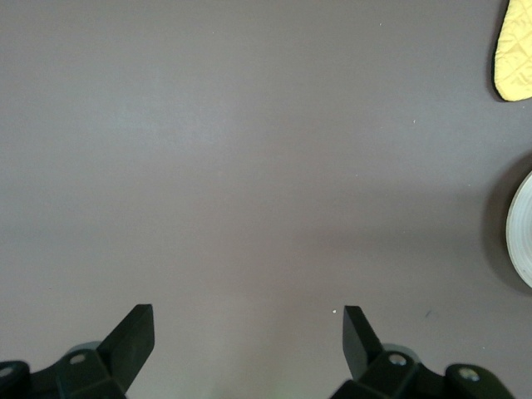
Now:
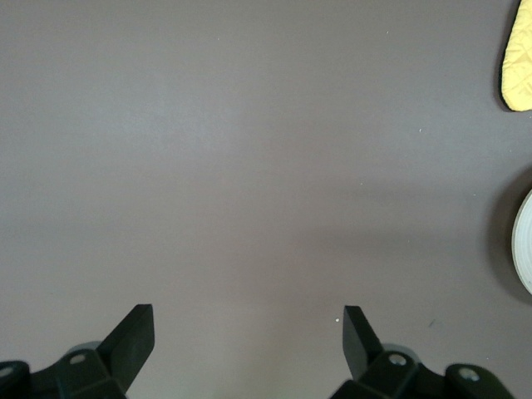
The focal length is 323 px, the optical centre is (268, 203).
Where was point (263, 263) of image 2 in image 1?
[260, 256]
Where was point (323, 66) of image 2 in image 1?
[317, 58]
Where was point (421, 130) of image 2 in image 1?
[415, 121]
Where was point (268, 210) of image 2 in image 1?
[265, 203]
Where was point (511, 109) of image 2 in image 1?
[504, 99]
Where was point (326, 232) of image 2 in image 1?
[322, 224]
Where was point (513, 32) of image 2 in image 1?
[505, 22]
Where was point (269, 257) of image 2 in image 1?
[266, 249]
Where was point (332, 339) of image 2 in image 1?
[330, 331]
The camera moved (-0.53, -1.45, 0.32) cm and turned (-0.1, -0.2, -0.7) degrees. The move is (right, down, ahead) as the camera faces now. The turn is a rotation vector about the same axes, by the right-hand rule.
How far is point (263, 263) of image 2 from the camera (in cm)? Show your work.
Match in image 1: (260, 256)
Lens distortion: small
Corrected for the turn = (260, 256) rotated by (0.1, 0.2, 0.7) degrees = (260, 255)
Parallax in y = 255 − 263 = -8 px, too small to triangulate
Depth ≈ 62.4 cm
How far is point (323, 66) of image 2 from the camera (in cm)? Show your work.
Match in image 1: (317, 58)
Lens distortion: small
Corrected for the turn = (317, 58) rotated by (0.1, 0.2, 0.7) degrees = (320, 58)
Parallax in y = 58 − 66 = -8 px, too small to triangulate
Depth ≈ 56.6 cm
